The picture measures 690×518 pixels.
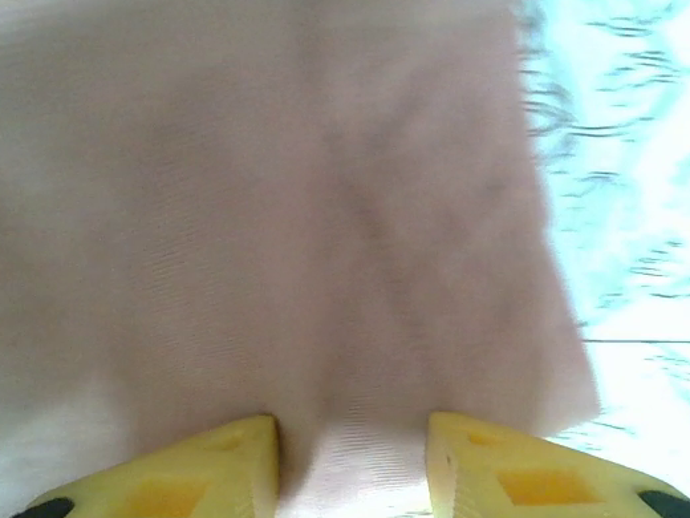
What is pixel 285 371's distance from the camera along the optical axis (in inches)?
3.69

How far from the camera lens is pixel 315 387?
0.315ft

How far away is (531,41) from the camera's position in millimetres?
86

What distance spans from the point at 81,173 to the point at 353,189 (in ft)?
0.136

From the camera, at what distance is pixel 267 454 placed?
3.31 inches

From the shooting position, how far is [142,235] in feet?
0.264

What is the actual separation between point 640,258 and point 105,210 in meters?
0.102

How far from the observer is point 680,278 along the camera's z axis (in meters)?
0.111

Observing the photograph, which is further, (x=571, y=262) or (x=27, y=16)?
(x=571, y=262)

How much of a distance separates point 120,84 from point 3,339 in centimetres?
4.3

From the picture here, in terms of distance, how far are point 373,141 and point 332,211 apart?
0.013 meters

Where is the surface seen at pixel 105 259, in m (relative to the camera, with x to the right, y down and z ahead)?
(-0.037, 0.000, 0.080)

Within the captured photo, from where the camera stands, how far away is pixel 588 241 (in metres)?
0.102

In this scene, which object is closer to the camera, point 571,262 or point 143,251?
point 143,251

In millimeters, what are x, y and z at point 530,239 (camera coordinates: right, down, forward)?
(35, -4, 98)

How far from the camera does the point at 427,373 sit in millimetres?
101

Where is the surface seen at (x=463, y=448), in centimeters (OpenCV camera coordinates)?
(1.7, 2.8, 7.7)

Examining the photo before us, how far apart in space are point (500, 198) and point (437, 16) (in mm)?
33

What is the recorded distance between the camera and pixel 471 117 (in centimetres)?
8.7

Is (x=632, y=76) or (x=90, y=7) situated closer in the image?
(x=90, y=7)

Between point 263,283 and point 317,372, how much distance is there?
0.066ft
